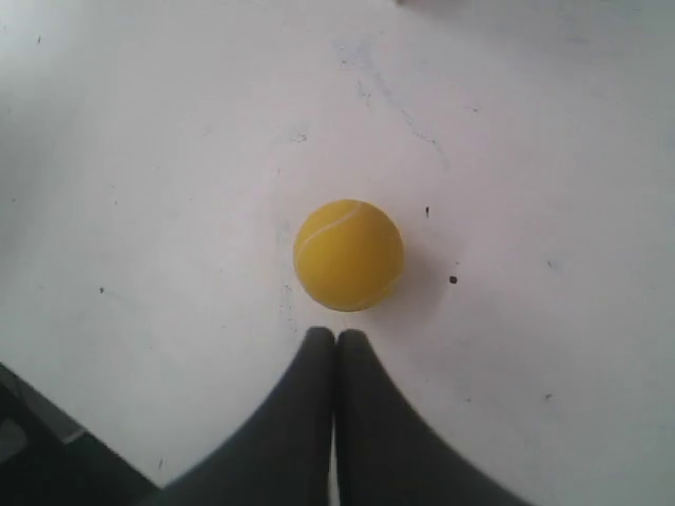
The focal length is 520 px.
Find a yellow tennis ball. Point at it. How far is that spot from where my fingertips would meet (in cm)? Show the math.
Where the fingertips would meet: pixel (333, 368), depth: about 12.0 cm
Yellow tennis ball: pixel (348, 252), depth: about 25.1 cm
Ahead = object depth - fingertip depth = 25.1 - 12.0 = 13.1 cm
Right of the fingertips: about 0.7 cm
Down from the fingertips: about -2.1 cm
Total distance = sqrt(ahead^2 + right^2 + down^2) = sqrt(13.1^2 + 0.7^2 + (-2.1)^2) = 13.3 cm
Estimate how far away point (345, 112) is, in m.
0.34
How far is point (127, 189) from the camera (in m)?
0.37
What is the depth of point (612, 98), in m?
0.29
